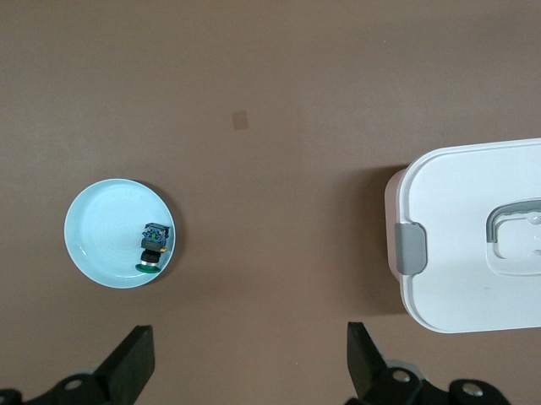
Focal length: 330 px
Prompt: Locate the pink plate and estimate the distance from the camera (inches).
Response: I can't tell, because I don't see any pink plate.

Prompt: Locate a plate with one point.
Response: (97, 236)

Prompt: Which is further into the scene, pixel (143, 329) or pixel (326, 276)?
Response: Pixel (326, 276) lies farther out.

